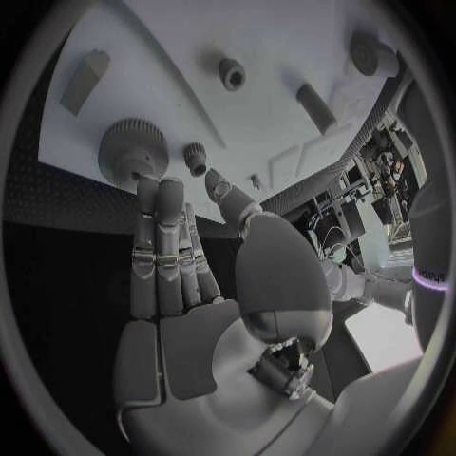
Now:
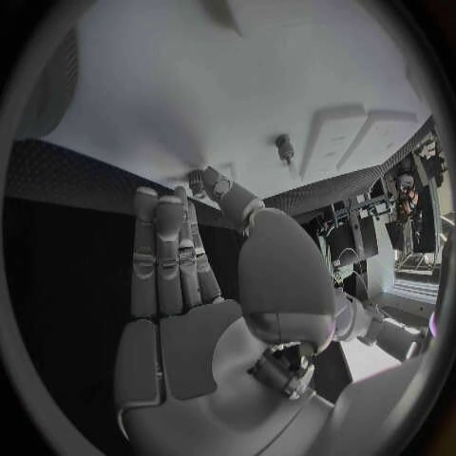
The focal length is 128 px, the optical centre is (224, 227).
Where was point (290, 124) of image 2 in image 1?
[255, 167]
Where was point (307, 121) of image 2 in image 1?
[264, 162]
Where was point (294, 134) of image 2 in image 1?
[259, 169]
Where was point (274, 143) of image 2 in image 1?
[248, 177]
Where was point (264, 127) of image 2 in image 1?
[242, 172]
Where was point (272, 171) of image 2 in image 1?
[250, 190]
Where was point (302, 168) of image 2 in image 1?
[270, 183]
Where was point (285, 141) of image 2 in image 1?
[254, 175]
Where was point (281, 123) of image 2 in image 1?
[250, 167]
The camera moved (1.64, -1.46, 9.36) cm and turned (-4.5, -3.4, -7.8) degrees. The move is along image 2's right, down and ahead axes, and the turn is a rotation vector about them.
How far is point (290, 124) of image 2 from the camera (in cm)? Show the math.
Same point in image 1: (255, 167)
Lens distortion: too large to triangulate
Depth by eye ≈ 8.3 cm
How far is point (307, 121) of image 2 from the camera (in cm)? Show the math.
Same point in image 1: (264, 162)
Lens distortion: too large to triangulate
Depth by eye ≈ 7.7 cm
